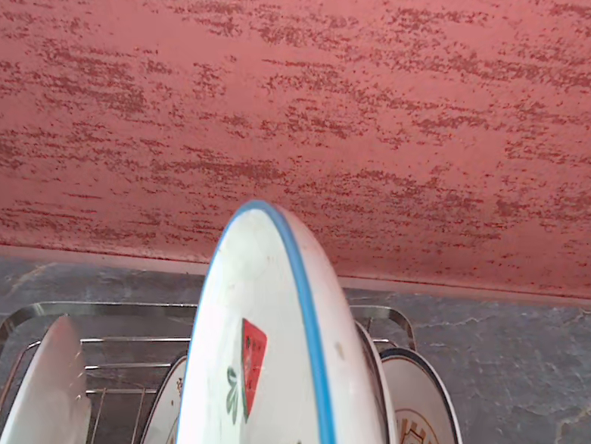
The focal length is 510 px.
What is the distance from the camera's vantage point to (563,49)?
411 mm

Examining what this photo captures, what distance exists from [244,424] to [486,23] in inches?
13.88

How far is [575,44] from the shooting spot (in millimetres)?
407

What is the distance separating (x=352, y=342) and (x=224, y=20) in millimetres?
377

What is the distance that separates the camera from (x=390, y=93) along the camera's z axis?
1.475ft

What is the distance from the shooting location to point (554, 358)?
530mm

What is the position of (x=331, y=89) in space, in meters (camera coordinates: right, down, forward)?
(0.034, -0.109, 0.451)

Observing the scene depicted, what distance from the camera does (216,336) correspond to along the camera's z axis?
21.4 centimetres

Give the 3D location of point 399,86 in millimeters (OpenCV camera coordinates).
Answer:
(95, -111, 445)

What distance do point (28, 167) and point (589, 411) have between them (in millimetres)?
609

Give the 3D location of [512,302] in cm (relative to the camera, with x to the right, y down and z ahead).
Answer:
(26.3, 9.1, 58.0)

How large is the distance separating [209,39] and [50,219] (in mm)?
280

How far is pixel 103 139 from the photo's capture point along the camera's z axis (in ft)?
1.662

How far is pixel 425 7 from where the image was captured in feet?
1.303

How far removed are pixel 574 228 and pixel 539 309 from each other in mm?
100

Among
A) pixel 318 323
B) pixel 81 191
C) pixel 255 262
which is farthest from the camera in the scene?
pixel 81 191

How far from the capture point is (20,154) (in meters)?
0.529

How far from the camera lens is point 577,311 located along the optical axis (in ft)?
1.900

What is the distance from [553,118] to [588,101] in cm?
3.3

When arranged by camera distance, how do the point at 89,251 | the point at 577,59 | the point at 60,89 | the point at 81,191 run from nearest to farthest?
1. the point at 577,59
2. the point at 60,89
3. the point at 81,191
4. the point at 89,251

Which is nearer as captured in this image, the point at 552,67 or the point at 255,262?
the point at 255,262

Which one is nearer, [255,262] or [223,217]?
[255,262]
